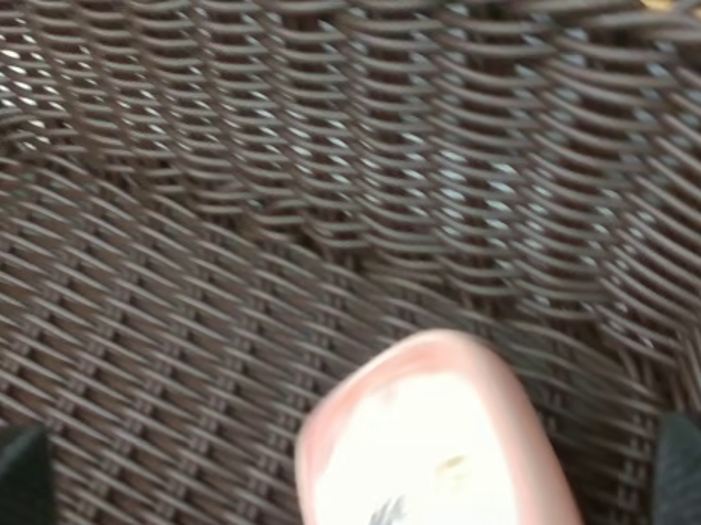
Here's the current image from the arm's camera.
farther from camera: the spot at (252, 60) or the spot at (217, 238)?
The spot at (217, 238).
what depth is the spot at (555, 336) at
About 329 millimeters.
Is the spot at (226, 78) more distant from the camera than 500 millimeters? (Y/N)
N.
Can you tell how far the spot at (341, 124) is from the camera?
About 314 millimeters.
